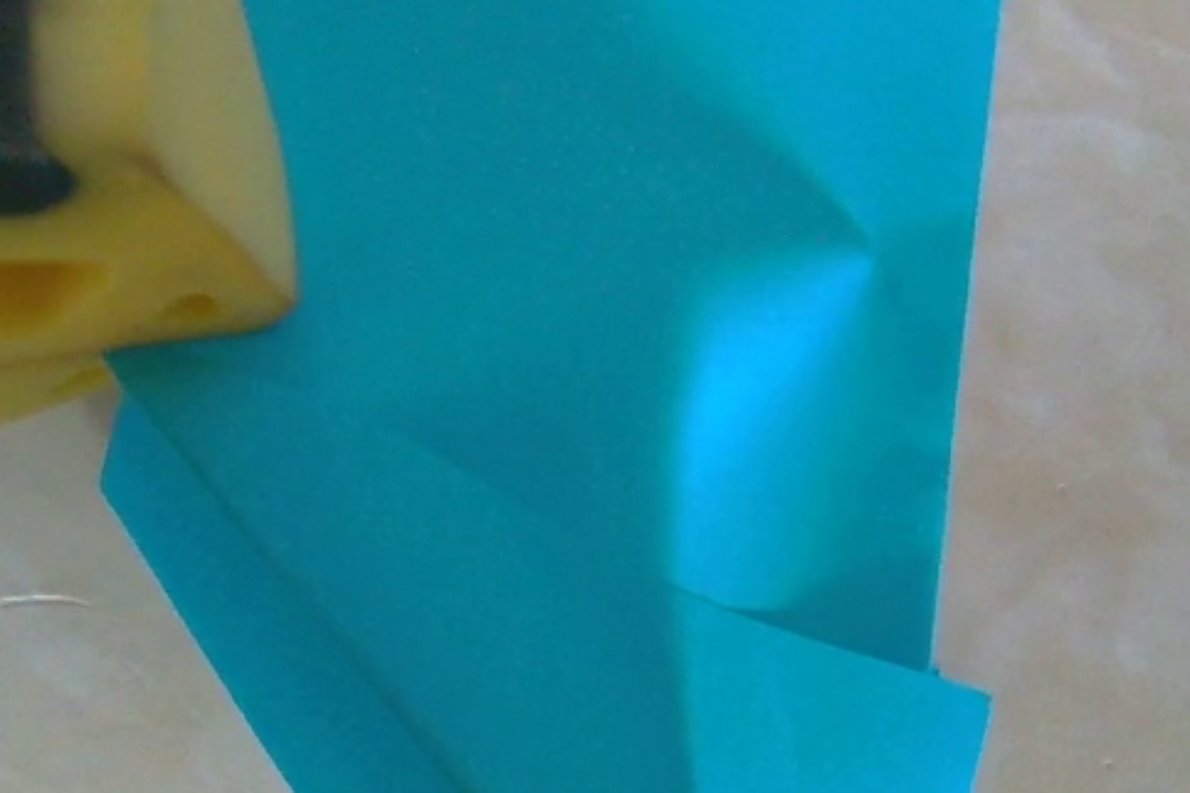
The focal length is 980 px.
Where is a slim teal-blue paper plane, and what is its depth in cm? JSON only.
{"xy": [702, 450], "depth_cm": 11.2}
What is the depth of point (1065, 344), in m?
0.127
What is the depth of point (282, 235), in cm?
7.1
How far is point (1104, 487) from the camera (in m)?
0.125
